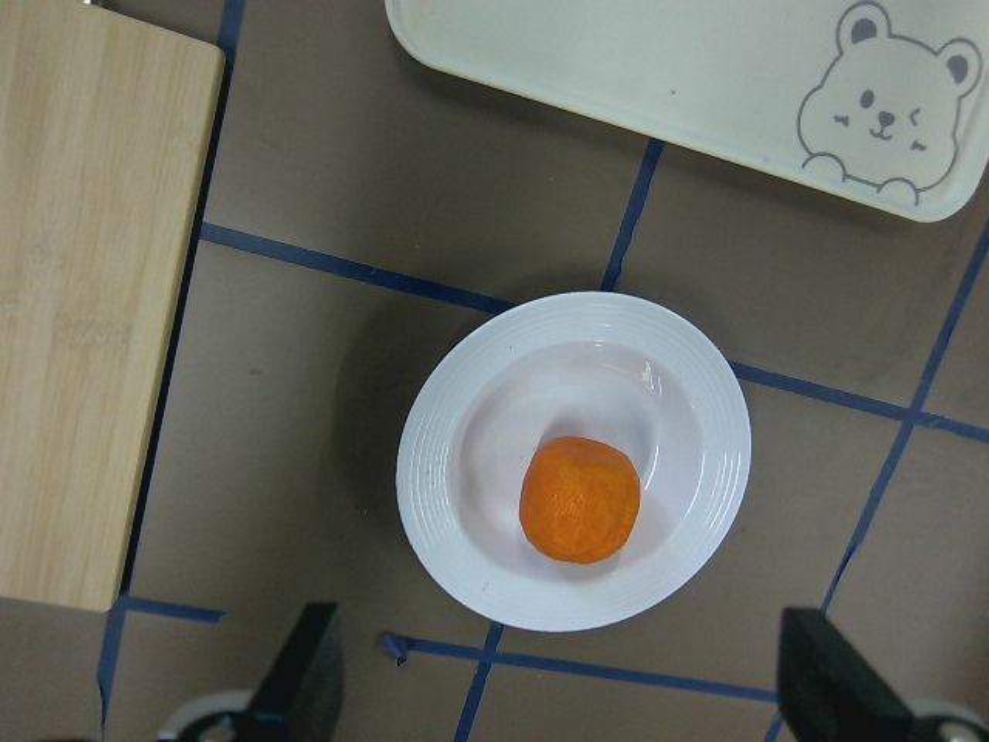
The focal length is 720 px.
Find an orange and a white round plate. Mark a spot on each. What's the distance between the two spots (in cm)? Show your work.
Orange: at (578, 506), depth ≈ 40.4 cm
White round plate: at (612, 370), depth ≈ 44.0 cm
Gap in the image plane ≈ 8.1 cm
Depth gap = 44.0 − 40.4 = 3.6 cm
Distance = √(gap in the image plane² + depth gap²) = √(8.1² + 3.6²) = 8.9 cm
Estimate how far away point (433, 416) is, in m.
0.41
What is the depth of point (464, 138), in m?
0.41
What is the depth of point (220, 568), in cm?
45.2
